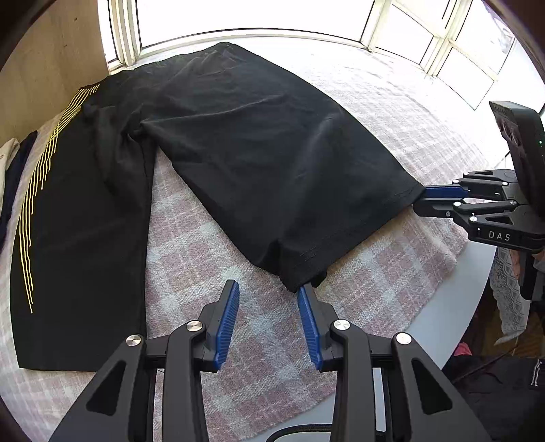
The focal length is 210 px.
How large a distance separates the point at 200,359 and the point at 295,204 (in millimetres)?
116

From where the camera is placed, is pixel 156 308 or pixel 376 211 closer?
pixel 156 308

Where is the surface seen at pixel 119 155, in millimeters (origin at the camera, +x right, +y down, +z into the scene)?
(-137, -69, 146)

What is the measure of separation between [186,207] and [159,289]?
6.4 cm

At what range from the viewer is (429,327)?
12.3cm

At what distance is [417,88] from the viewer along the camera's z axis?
14.77 inches

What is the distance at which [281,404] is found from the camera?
9.8 centimetres

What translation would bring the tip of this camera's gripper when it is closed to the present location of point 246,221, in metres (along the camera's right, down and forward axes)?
(-0.015, -0.041, 0.013)

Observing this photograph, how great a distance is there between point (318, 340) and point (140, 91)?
30.0 centimetres

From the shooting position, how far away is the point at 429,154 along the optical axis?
0.691 feet

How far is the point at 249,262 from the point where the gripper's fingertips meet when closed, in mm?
20

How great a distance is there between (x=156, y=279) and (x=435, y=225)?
252 mm

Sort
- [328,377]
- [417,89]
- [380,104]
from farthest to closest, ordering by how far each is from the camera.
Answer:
1. [417,89]
2. [380,104]
3. [328,377]

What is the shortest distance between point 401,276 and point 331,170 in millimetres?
106

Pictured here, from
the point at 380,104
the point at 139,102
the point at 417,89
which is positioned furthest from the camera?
the point at 417,89

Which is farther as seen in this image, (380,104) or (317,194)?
(380,104)

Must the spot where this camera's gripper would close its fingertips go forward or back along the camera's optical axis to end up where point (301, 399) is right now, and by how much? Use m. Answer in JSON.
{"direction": "back", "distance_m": 0.031}

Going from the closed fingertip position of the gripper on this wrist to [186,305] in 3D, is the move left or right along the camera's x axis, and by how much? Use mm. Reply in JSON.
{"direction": "left", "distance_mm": 52}

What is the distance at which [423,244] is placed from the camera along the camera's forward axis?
15.5 centimetres

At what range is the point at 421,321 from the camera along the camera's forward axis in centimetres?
12.5

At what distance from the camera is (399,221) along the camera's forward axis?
0.531ft

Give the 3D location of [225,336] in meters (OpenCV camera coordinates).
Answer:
(-0.018, 0.043, 0.077)

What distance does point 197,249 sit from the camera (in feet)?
0.45

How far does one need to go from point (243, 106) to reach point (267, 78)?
89 millimetres

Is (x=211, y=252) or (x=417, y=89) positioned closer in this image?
(x=211, y=252)

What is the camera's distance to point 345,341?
6.6 cm

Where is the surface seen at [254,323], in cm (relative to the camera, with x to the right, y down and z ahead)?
(-0.9, 5.7, 12.1)
